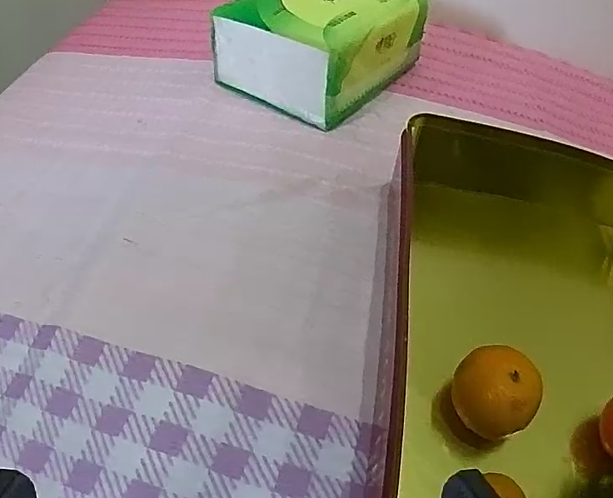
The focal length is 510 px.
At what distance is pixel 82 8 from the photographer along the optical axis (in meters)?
0.509

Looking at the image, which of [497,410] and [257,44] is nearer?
[497,410]

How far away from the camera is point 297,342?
218 millimetres

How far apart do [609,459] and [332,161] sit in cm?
21.7

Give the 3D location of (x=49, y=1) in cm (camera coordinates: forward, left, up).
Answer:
(50.4, 28.8, 30.8)

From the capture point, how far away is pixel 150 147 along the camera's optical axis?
0.300 m

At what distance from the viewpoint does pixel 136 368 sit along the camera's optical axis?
0.202m

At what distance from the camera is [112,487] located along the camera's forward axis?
6.63 inches

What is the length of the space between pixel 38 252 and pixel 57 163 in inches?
2.96

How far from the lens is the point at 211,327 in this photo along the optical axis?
0.219 meters

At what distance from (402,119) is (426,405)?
0.663 ft

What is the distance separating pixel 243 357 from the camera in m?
0.211

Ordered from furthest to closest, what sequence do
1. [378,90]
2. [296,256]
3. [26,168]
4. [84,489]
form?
[378,90] > [26,168] > [296,256] > [84,489]

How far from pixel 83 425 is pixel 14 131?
0.234 m

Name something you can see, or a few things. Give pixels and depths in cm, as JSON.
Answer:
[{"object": "tablecloth", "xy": [109, 397], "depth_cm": 19.3}]

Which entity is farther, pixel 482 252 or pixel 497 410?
pixel 482 252

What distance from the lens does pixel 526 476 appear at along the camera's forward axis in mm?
184

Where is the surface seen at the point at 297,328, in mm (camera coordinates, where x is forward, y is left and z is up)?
(223, 4, -35)
